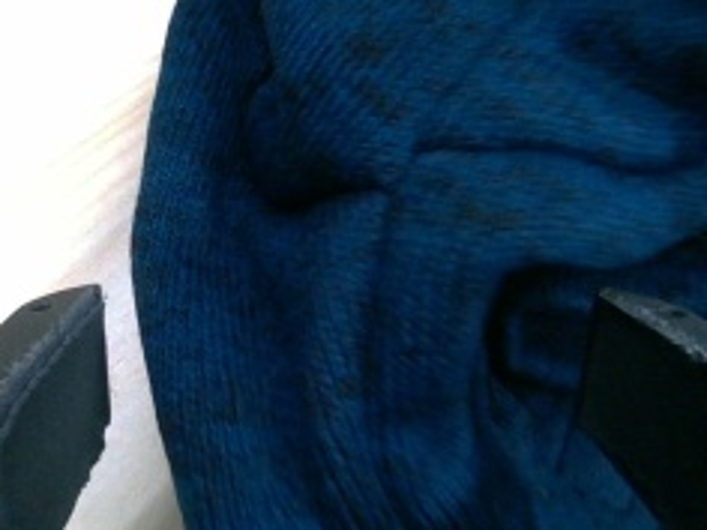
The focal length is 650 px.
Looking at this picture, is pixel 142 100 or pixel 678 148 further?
pixel 142 100

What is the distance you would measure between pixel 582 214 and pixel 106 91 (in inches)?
5.29

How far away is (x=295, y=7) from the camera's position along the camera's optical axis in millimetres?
128

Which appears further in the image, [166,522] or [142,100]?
[142,100]

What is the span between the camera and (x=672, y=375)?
0.084 meters

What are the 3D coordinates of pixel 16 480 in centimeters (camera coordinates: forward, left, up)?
(6.6, 3.7, -2.3)

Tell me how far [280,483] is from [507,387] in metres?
0.054

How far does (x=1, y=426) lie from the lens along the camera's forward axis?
0.209 ft

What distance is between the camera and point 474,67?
0.422 feet

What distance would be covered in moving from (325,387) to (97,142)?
0.102 meters

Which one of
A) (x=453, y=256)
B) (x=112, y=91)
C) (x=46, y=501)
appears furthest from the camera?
(x=112, y=91)

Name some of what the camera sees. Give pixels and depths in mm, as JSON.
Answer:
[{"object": "knit", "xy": [432, 297], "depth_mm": 122}]

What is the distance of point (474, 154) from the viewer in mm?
129

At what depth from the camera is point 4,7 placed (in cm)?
19.2

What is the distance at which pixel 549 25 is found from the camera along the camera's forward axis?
13.0 centimetres

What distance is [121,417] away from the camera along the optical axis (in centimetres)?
13.8

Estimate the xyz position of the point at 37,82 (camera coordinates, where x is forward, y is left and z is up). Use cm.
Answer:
(18.0, 9.1, 5.3)

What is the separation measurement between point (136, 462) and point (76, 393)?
0.057 meters
